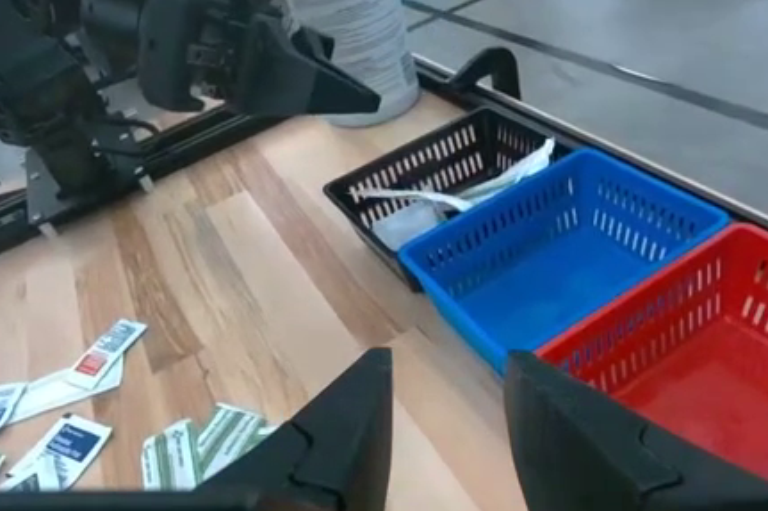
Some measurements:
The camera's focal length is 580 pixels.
Relative to where the hand is now, is the blue bin at (530,260) left or right?
Answer:
right
How much further along its pointing direction must the tool tip go to reach the level of the blue bin at (530,260) in cm?
Answer:
about 27.6 centimeters
